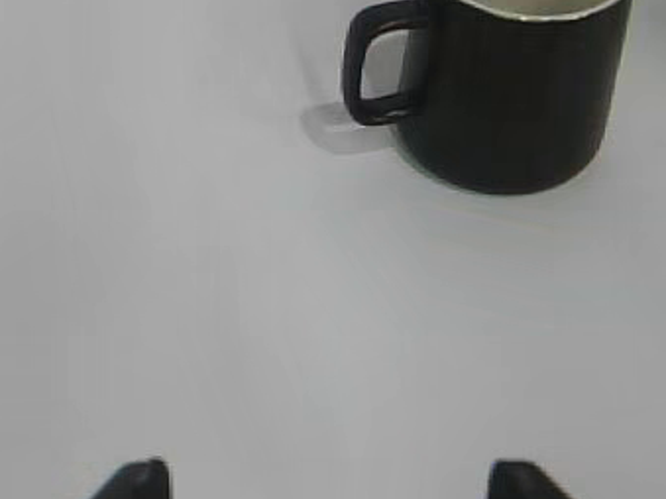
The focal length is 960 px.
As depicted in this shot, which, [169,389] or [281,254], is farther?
[281,254]

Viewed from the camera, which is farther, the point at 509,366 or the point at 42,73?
the point at 42,73

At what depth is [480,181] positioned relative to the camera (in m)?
0.406

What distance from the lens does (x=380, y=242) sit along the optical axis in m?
0.389

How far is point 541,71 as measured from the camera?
37.0 cm

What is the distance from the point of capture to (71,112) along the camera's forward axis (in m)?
0.441

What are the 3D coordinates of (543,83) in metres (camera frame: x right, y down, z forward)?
(0.080, -0.063, 0.373)

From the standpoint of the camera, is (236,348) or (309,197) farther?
(309,197)

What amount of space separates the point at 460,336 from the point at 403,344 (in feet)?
0.070

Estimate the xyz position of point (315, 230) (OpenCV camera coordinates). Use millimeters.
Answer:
(-7, -8, 393)

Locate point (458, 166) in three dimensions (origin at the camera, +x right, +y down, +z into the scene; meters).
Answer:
(0.052, -0.035, 0.406)

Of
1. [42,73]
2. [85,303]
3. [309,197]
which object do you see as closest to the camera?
[85,303]

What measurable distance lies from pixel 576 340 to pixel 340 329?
8.6 centimetres

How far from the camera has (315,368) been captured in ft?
1.135

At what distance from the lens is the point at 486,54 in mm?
368

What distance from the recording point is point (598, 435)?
33.0 cm

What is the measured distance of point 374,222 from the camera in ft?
1.302

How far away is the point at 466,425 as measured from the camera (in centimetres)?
33.1

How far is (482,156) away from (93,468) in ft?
0.645

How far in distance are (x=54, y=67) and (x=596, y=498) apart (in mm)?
313

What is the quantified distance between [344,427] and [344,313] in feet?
0.166

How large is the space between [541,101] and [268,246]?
0.396 feet

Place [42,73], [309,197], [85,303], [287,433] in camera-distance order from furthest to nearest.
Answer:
[42,73], [309,197], [85,303], [287,433]
